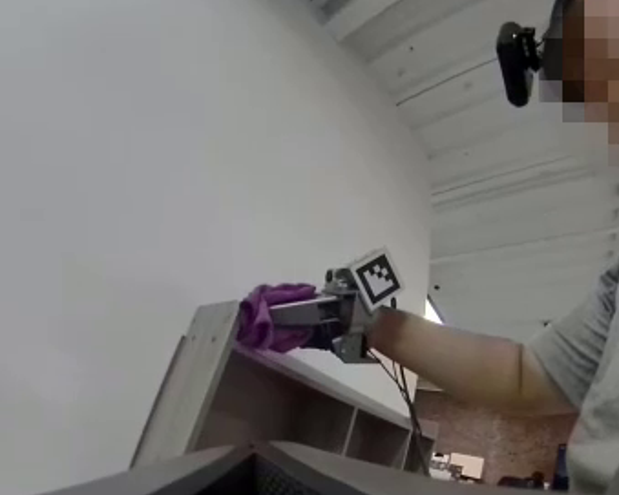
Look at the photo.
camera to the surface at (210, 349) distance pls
around 12.5 inches

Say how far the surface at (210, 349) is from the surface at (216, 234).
around 9.6 inches

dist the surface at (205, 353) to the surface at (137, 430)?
around 7.0 inches

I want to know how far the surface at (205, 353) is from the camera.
around 12.7 inches

